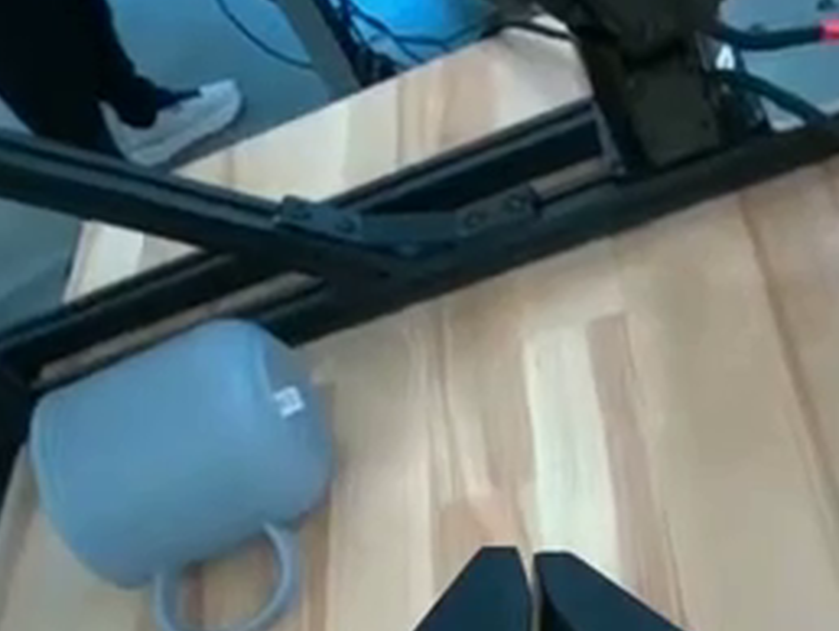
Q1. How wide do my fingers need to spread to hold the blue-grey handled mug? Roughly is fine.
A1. roughly 103mm

